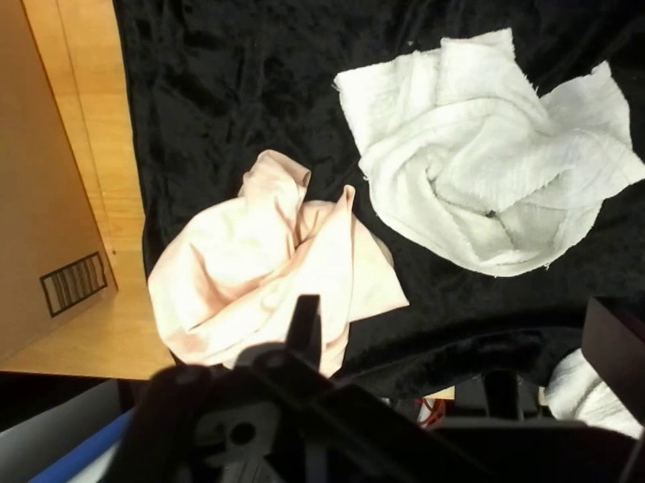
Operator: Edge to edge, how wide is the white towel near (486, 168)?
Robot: 20.8 centimetres
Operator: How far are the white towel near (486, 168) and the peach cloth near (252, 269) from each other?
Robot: 19.8 centimetres
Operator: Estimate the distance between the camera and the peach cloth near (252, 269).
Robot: 39.9 centimetres
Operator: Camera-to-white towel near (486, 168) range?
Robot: 35.5 centimetres
